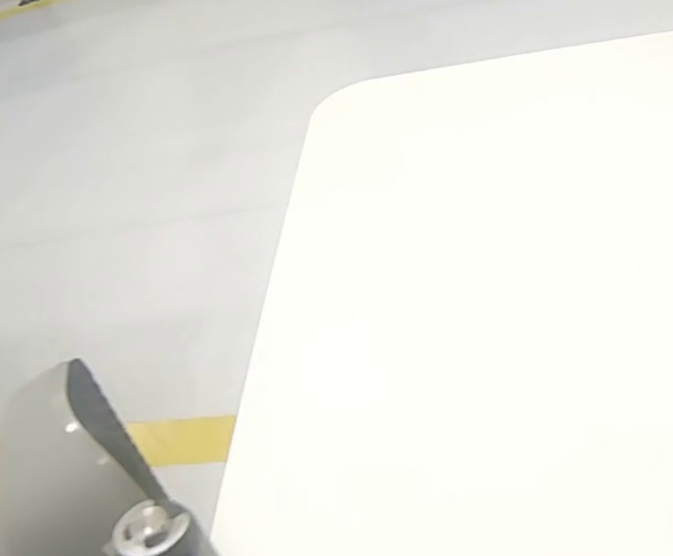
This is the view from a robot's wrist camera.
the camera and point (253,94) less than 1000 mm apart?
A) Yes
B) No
B
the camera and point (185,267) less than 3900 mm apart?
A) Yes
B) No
A
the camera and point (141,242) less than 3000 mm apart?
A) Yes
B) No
A
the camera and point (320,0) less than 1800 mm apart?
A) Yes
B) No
B
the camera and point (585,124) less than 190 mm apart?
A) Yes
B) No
B
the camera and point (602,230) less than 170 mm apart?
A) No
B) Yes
A
